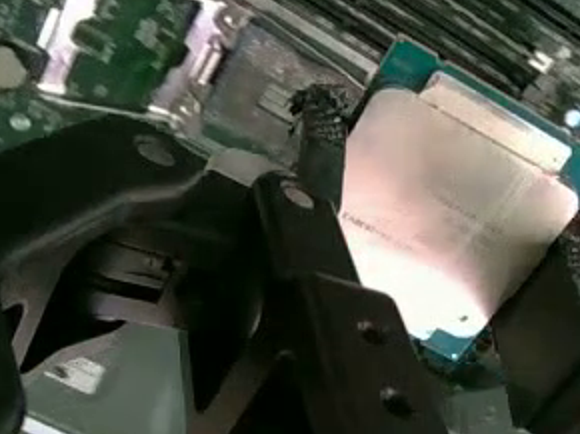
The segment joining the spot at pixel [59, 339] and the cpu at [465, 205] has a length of 74 mm.
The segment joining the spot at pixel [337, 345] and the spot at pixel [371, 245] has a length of 67 mm.
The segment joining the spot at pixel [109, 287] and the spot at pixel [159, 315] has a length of 8 mm.
